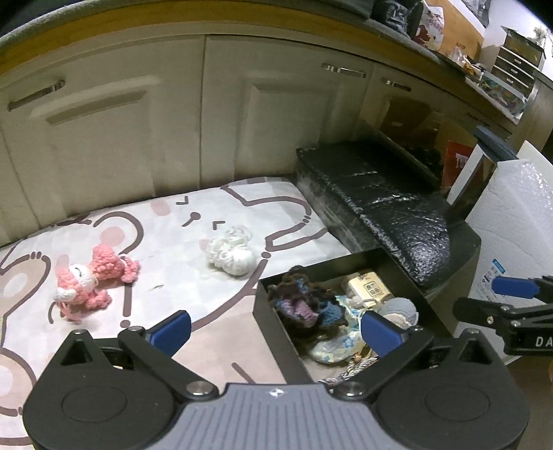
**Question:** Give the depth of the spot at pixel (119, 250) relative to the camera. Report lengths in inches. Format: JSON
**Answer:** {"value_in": 13.9}

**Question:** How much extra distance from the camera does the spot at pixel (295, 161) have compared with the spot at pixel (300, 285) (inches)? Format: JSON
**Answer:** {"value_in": 11.2}

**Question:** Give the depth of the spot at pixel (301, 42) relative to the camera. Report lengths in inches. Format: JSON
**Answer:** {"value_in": 13.0}

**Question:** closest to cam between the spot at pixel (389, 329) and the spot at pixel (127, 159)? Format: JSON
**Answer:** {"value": "spot at pixel (389, 329)"}

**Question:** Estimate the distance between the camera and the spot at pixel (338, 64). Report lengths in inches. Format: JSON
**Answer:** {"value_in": 15.2}

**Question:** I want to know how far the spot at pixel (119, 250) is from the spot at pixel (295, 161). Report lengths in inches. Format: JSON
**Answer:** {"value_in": 15.8}

